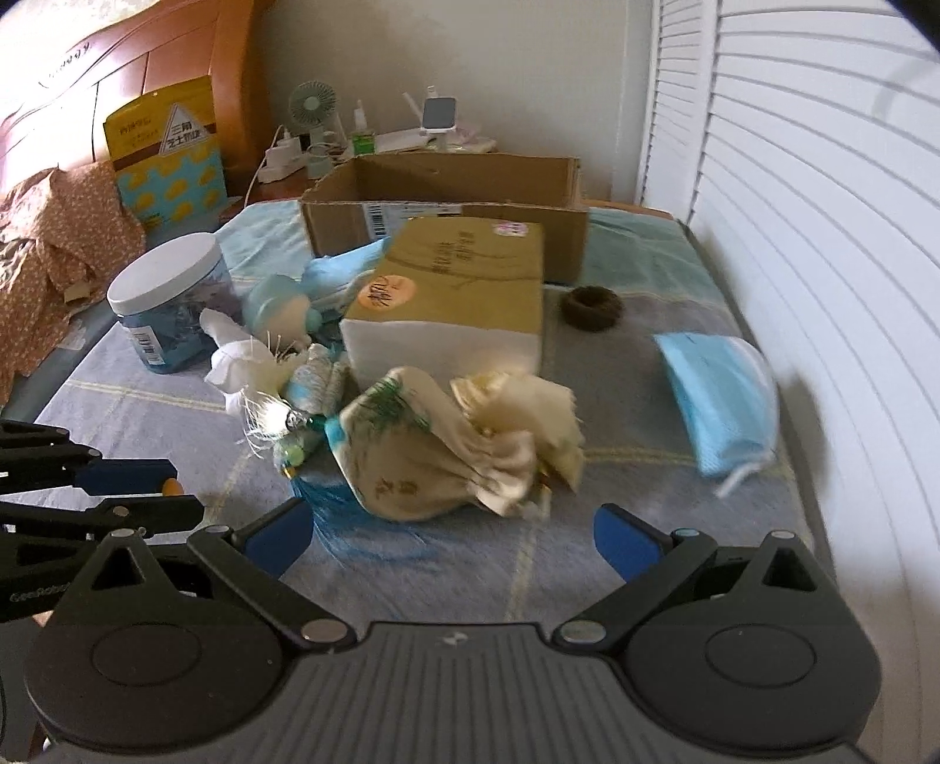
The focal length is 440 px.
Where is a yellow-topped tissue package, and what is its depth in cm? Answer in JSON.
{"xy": [452, 301], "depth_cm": 20.8}
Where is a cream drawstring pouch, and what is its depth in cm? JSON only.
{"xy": [412, 460], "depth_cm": 18.2}
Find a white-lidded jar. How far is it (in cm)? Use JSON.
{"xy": [158, 298], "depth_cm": 24.1}
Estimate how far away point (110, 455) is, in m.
0.23
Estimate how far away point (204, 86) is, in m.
0.62
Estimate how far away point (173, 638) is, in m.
0.05
